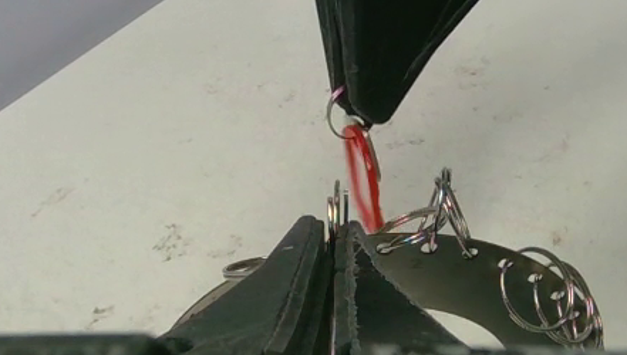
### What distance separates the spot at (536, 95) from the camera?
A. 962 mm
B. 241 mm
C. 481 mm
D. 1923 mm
C

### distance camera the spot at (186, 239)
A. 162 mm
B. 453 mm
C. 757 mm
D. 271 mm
B

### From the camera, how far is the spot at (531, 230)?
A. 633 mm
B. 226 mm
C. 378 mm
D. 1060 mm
C

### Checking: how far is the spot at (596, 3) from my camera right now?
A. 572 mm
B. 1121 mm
A

